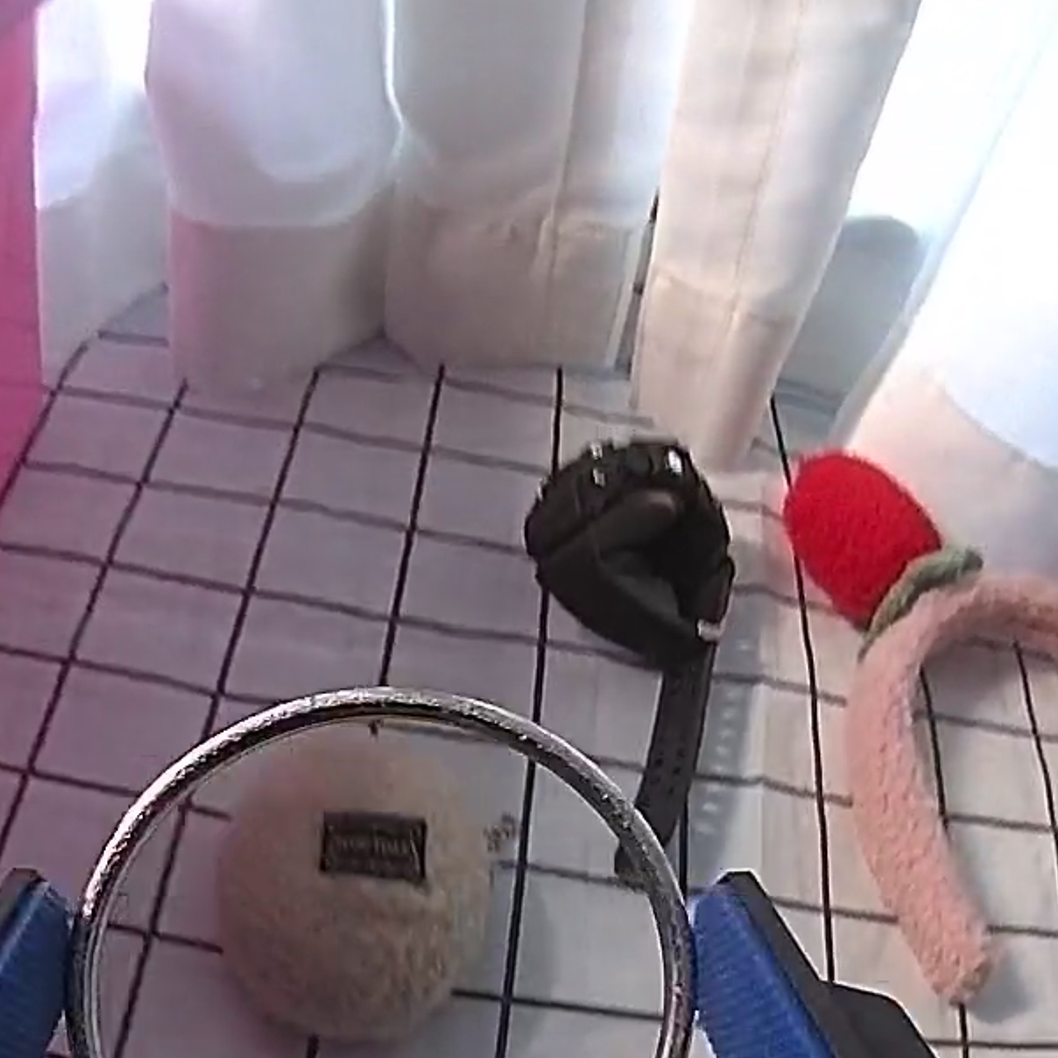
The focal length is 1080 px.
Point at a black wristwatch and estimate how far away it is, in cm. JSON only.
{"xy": [669, 539], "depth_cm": 34.1}
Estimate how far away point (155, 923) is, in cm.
26.8
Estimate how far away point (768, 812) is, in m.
0.304
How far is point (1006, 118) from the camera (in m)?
0.307
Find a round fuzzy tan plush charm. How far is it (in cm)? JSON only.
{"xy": [358, 849], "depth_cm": 24.5}
